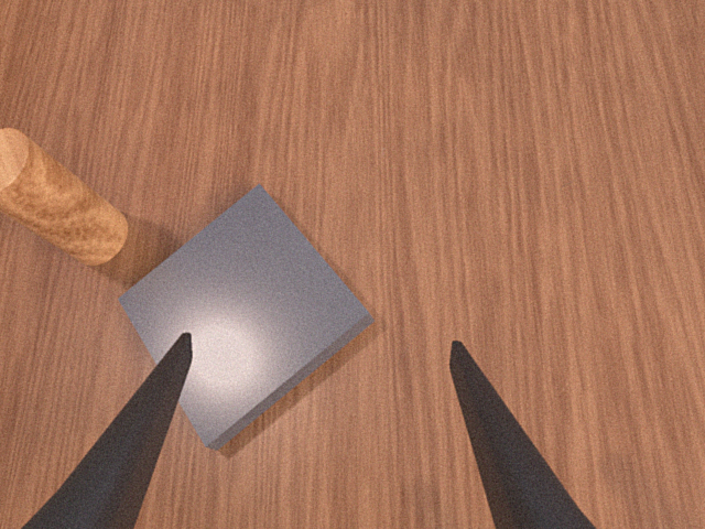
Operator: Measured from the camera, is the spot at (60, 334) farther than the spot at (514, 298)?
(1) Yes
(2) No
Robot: 1
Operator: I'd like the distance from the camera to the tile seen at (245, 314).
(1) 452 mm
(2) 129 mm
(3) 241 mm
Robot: 3
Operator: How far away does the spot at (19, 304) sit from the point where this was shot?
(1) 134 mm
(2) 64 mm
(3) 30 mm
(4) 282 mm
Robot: 4
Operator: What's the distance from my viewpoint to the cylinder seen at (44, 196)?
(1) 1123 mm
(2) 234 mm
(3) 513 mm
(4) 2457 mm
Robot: 2
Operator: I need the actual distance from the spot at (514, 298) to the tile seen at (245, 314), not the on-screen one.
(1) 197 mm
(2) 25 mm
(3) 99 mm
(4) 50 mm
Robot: 3
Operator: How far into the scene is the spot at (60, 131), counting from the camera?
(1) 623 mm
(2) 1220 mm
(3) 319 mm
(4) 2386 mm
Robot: 3
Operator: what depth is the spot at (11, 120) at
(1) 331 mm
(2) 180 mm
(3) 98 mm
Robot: 1
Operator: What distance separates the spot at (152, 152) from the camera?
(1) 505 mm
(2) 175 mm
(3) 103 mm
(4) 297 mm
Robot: 4
